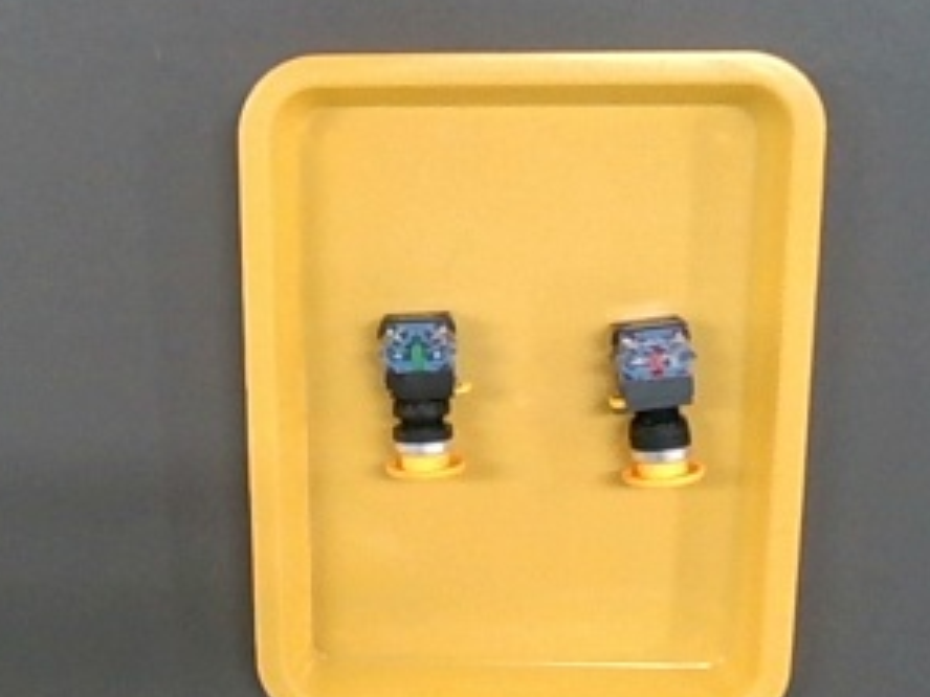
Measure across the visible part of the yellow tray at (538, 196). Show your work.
Physical size ≈ 26.1 cm
Edge pixels: (249, 394), (805, 394)
Apparent size = 805 - 249 = 556 px
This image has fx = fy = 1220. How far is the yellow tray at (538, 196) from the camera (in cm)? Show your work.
Distance from the camera = focal length × physical size / apparent size = 1220 × 26.1 / 556 = 57.3 cm
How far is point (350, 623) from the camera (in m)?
0.634
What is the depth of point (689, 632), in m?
0.620
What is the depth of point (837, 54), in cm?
56.0
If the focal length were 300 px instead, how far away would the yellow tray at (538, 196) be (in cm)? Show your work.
Distance from the camera = focal length × physical size / apparent size = 300 × 26.1 / 556 = 14.1 cm
